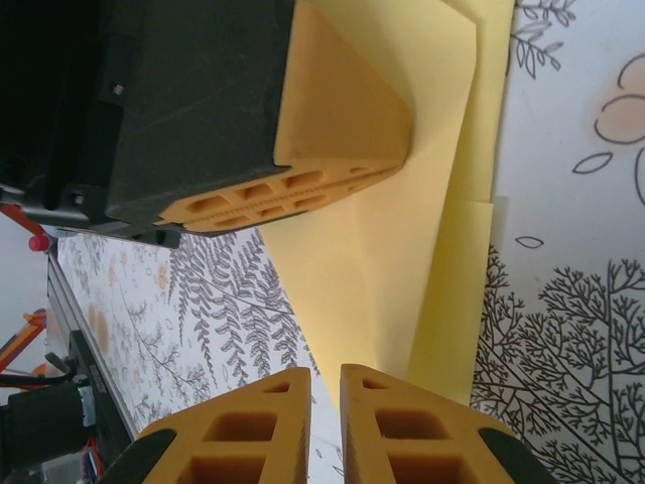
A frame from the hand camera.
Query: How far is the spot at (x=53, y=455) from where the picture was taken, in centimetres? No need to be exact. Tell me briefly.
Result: The camera sees the spot at (x=53, y=455) at a depth of 33 cm.
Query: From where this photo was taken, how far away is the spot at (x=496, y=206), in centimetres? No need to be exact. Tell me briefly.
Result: The estimated depth of the spot at (x=496, y=206) from the camera is 9 cm.
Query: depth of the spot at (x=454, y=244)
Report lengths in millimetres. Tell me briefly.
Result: In this image, the depth of the spot at (x=454, y=244) is roughly 98 mm.
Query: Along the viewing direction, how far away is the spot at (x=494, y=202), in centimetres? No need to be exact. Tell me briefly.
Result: The distance between the lens and the spot at (x=494, y=202) is 9 cm.
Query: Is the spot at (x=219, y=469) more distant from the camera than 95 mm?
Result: No
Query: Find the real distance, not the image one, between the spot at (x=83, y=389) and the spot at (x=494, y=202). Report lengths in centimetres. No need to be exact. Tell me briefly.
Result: Measured point to point, the spot at (x=83, y=389) and the spot at (x=494, y=202) are 40 cm apart.
